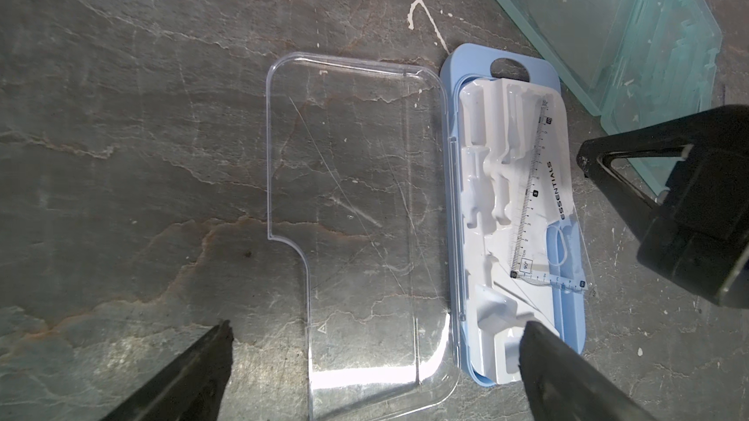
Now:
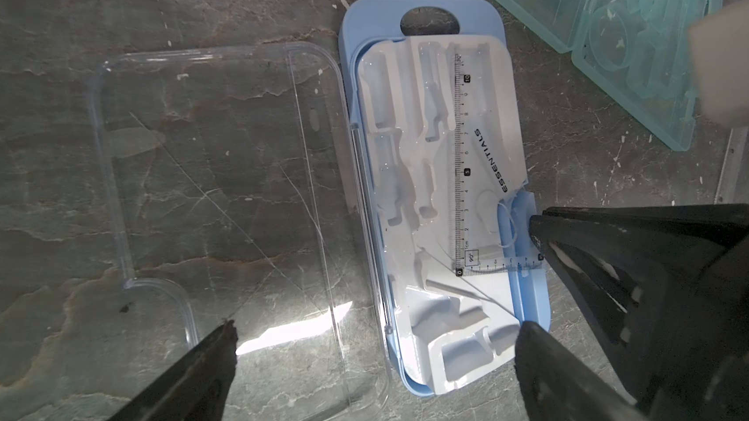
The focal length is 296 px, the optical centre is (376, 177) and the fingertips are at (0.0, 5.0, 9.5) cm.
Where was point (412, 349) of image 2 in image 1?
[476, 342]
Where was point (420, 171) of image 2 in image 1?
[498, 186]
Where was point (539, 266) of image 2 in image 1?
[580, 291]
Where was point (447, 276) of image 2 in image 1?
[508, 281]
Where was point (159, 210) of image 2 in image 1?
[289, 175]
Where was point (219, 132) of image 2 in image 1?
[342, 122]
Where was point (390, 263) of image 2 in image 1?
[466, 259]
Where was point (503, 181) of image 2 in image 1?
[557, 209]
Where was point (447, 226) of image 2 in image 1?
[511, 237]
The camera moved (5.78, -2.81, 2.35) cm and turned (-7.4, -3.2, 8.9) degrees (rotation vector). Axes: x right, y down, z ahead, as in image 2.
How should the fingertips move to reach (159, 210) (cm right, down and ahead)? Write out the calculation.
Same point in image 1: (289, 175)
Lens distortion: small
With the camera's turn undone = (289, 175) rotated by (7.4, 3.2, -8.9) degrees = (304, 149)
Parallax in x = 304 - 159 = 145 px
Pixels from centre = 304 - 376 = -72 px
Depth = (focal length × move right - pixels from centre × move ahead) / parallax = (296 × 5.78 - (-72) × 2.35) / 145 = (1710.88 - (-169.2)) / 145 = 1880.08 / 145 = 13.0 cm
Right of the camera = (x - centre x) × depth / focal length = (159 - 376) × 13.0 / 296 = -9.5 cm
Down from the camera = (y - centre y) × depth / focal length = (210 - 177) × 13.0 / 296 = 1.4 cm
Offset = (right, down, depth) - fingertips = (-9.5, 1.4, 13.0) - (0.0, 5.0, 9.5) = (-9.5, -3.6, 3.5) cm
If I closed now, would that point be between the fingertips? no
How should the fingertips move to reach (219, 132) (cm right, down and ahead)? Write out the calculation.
Same point in image 1: (342, 122)
Lens distortion: small
With the camera's turn undone = (342, 122) rotated by (7.4, 3.2, -8.9) degrees = (346, 87)
Parallax in x = 346 - 219 = 127 px
Pixels from centre = 346 - 376 = -30 px
Depth = (focal length × move right - pixels from centre × move ahead) / parallax = (296 × 5.78 - (-30) × 2.35) / 127 = (1710.88 - (-70.5)) / 127 = 1781.38 / 127 = 14.0 cm
Right of the camera = (x - centre x) × depth / focal length = (219 - 376) × 14.0 / 296 = -7.4 cm
Down from the camera = (y - centre y) × depth / focal length = (132 - 177) × 14.0 / 296 = -2.1 cm
Offset = (right, down, depth) - fingertips = (-7.4, -2.1, 14.0) - (0.0, 5.0, 9.5) = (-7.4, -7.1, 4.5) cm
If I closed now, would that point be between the fingertips? no
